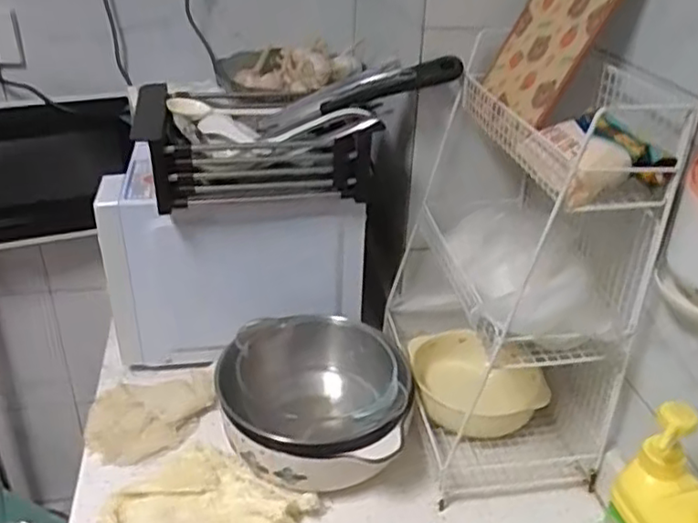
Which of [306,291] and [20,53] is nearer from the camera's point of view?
[306,291]

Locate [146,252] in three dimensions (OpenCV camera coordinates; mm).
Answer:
(-259, -12, 857)

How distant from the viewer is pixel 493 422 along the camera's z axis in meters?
0.794

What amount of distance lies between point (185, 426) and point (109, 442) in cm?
9.0

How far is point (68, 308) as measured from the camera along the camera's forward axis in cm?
134.8

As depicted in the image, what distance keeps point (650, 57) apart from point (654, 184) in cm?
16.4

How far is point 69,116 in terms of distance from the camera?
3.551ft

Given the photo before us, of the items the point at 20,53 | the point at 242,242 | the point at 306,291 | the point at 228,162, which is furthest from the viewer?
the point at 20,53

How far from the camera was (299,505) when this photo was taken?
27.97 inches

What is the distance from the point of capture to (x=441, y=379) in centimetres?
89.7

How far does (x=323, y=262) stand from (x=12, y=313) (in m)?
0.764

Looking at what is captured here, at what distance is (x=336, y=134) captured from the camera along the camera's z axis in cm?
77.9

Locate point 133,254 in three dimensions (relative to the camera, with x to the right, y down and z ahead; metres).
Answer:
(-0.277, -0.009, 0.864)

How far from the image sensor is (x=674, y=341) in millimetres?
653

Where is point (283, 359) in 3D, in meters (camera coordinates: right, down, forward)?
(-0.083, 0.124, 0.849)

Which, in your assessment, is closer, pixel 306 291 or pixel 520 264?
pixel 520 264

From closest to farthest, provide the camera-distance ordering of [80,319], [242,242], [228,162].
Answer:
[228,162] < [242,242] < [80,319]

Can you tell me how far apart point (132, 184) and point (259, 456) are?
36.5cm

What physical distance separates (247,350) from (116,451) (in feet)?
0.617

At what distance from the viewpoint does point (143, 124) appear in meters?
0.930

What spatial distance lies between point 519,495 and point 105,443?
485mm

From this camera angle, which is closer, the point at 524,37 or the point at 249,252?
the point at 524,37

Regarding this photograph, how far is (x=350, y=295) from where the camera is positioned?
947mm
